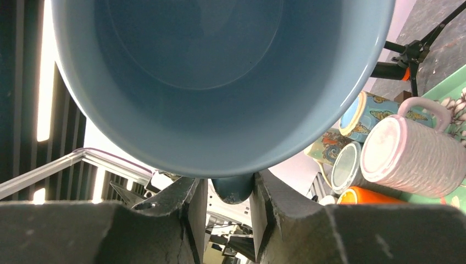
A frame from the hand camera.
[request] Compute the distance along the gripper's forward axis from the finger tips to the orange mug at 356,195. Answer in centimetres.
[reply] 7.0
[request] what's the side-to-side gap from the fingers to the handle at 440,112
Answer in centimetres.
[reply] 29.5 to the right
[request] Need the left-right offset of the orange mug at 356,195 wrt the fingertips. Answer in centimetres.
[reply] 19.0 to the right
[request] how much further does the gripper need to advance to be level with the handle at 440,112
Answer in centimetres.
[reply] 14.9
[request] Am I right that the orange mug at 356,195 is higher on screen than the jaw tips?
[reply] no
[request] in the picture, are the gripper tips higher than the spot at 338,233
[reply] yes
